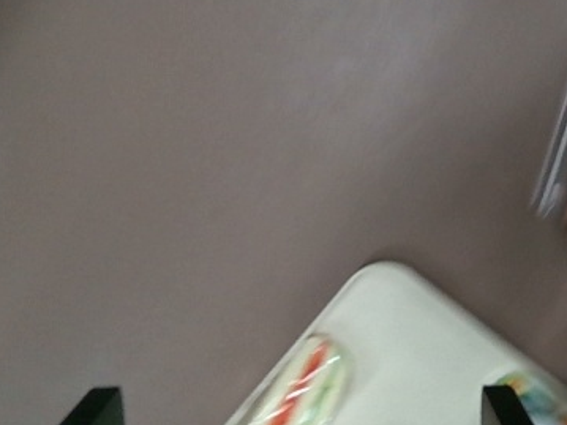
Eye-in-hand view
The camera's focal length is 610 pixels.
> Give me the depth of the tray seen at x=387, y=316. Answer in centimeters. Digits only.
49.5
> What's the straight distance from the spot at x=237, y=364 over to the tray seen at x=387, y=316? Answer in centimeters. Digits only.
14.0
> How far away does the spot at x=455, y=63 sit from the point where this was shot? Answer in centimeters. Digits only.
43.8
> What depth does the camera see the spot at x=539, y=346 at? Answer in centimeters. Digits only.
47.2
